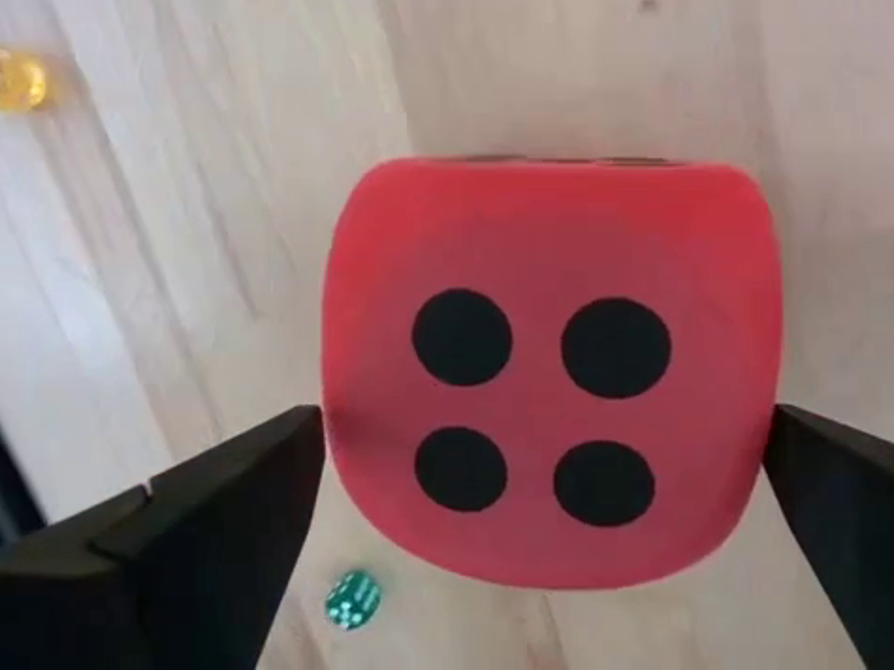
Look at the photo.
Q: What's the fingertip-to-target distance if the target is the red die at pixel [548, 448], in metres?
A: Something like 0.010 metres.
